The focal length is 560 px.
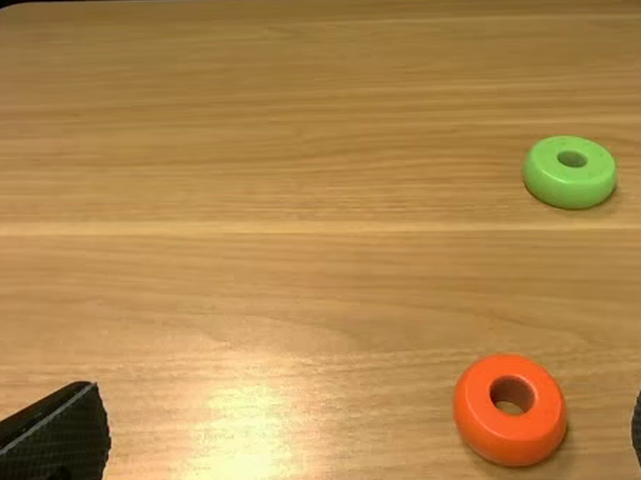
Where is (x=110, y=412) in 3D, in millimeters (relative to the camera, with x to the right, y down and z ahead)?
(-88, 72, 243)

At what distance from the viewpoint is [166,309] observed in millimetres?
282

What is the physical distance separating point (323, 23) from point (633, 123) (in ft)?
0.95

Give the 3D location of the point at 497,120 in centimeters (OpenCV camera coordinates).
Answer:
(12.4, -8.4, 38.0)

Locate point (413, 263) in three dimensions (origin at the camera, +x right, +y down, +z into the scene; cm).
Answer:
(4.8, 1.2, 28.9)

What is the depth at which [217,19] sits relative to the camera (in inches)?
21.25

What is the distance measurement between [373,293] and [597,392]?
109 millimetres

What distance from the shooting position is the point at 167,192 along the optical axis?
35.0 centimetres

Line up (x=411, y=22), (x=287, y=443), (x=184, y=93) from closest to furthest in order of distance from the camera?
1. (x=287, y=443)
2. (x=184, y=93)
3. (x=411, y=22)

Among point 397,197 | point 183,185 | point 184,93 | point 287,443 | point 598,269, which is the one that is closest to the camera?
point 287,443

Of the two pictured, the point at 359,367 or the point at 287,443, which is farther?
the point at 359,367

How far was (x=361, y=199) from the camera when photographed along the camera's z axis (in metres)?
0.33

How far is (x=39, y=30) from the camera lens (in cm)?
54.8

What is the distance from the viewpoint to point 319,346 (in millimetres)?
257

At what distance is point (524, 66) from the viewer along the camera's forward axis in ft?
1.43

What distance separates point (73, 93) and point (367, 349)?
336 mm

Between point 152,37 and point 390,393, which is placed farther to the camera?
point 152,37

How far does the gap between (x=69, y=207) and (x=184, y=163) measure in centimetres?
7.4

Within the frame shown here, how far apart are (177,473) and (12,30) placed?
1.653 feet

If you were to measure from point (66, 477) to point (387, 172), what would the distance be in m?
0.29

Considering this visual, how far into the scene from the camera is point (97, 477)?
0.267 ft

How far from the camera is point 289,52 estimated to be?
1.570 feet
